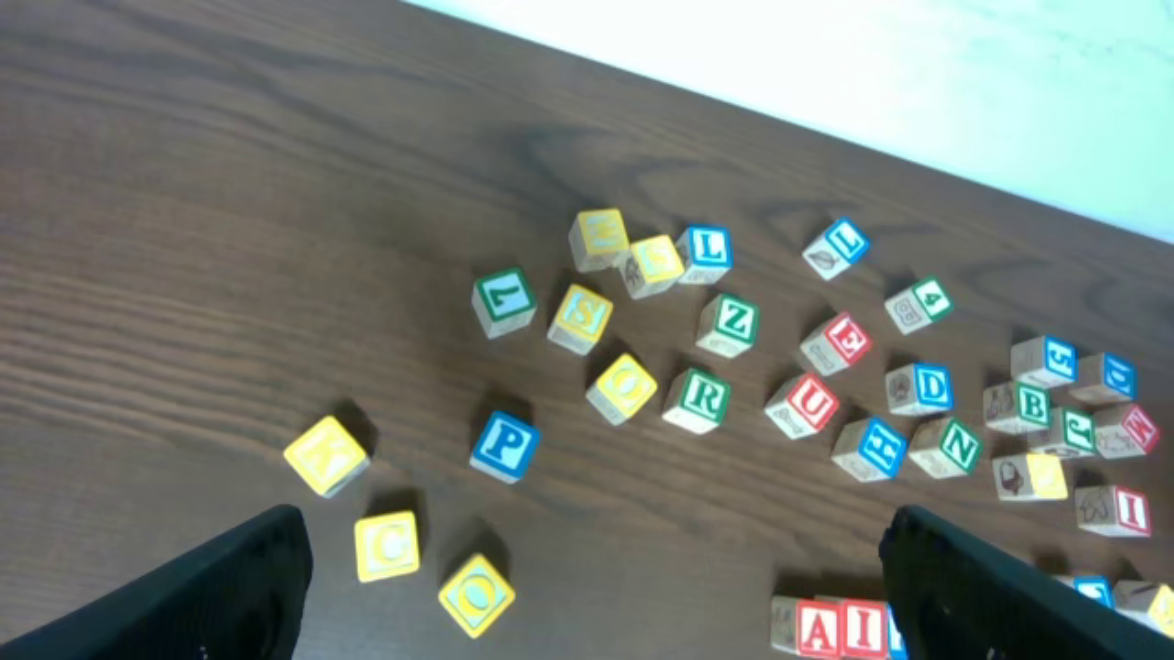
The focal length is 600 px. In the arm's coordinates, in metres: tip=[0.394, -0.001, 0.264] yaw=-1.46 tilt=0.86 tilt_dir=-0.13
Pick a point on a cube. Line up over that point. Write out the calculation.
Cube: pixel (474, 593)
Spot straight below the gripper: (465, 555)
Offset right in the image ≈ 0.006 m
Offset up in the image ≈ -0.019 m
Image right, in the arm's axes = (cos(yaw), sin(yaw)) = (cos(-1.46), sin(-1.46)) = (0.111, -0.994)
Image up, in the arm's axes = (-sin(yaw), cos(yaw)) = (0.994, 0.111)
Move = offset right × image right + offset up × image up = 0.006 × (0.111, -0.994) + (-0.019) × (0.994, 0.111) = (-0.018, -0.008) m
New position = tip + move = (0.394, -0.001) + (-0.018, -0.008) = (0.376, -0.009) m
Length of the move = √((-0.018)² + (-0.008)²) = 0.01970 m
Lined up to begin with (within 0.02 m)? 0.01970 < 0.02, so yes
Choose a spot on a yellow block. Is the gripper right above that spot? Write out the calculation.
Yellow block: pixel (386, 532)
Spot straight below the gripper: (465, 555)
Offset right in the image ≈ -0.041 m
Offset up in the image ≈ 0.011 m
Image right, in the arm's axes = (cos(yaw), sin(yaw)) = (cos(-1.46), sin(-1.46)) = (0.111, -0.994)
Image up, in the arm's axes = (-sin(yaw), cos(yaw)) = (0.994, 0.111)
Move = offset right × image right + offset up × image up = -0.041 × (0.111, -0.994) + 0.011 × (0.994, 0.111) = (0.006, 0.042) m
New position = tip + move = (0.394, -0.001) + (0.006, 0.042) = (0.400, 0.041) m
Length of the move = √(0.006² + 0.042²) = 0.042 m
Lined up (within 0.02 m)? 0.042 ≥ 0.02, so no
